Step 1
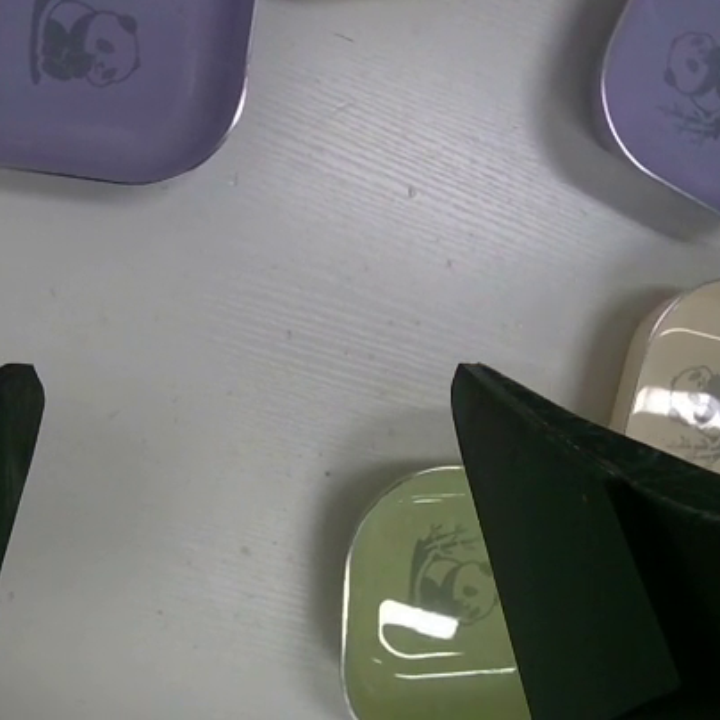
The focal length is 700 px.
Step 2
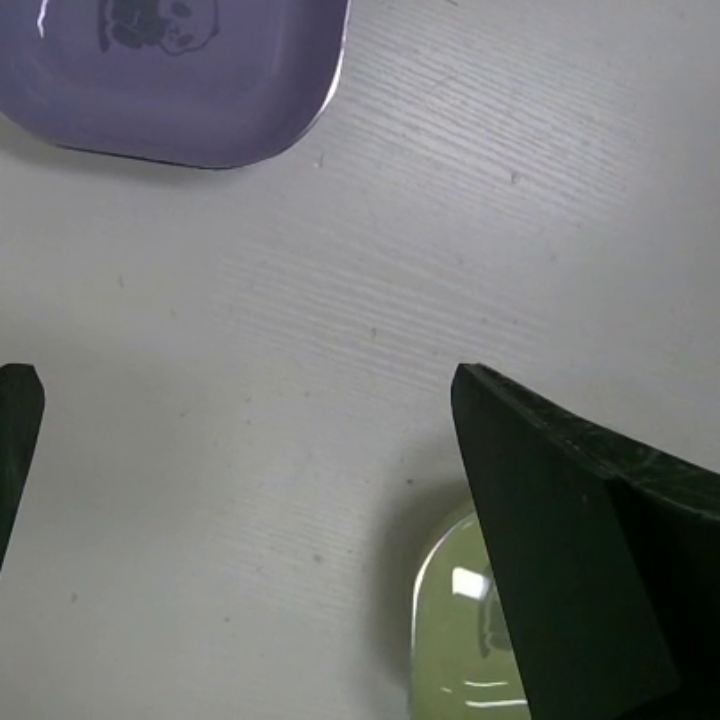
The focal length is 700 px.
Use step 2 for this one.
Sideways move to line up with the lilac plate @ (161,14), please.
Relative to the jaws, the side-to-side position of the lilac plate @ (161,14) is 3.8 cm left.
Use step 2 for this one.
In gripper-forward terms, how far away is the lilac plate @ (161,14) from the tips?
The forward offset of the lilac plate @ (161,14) from the gripper's fingertips along the gripper's axis is 18.9 cm.
